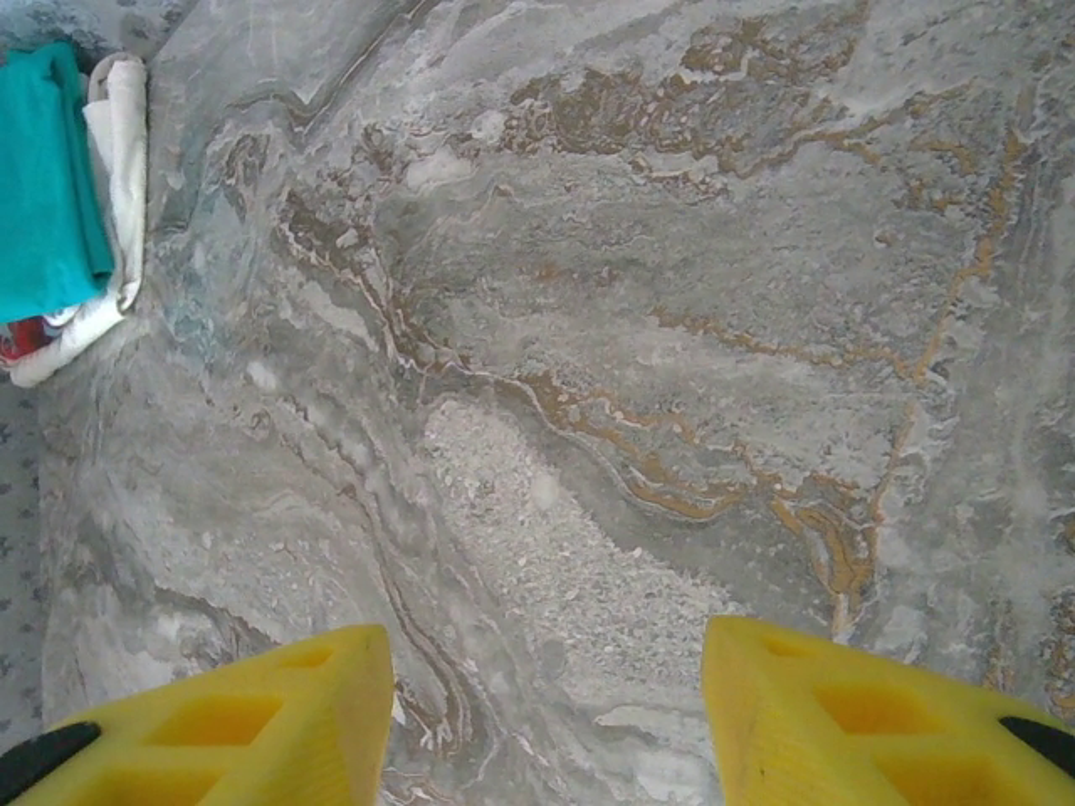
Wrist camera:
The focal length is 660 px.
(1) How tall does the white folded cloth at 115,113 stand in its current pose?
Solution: 0.9 in.
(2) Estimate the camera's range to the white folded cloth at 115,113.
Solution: 17.8 in.
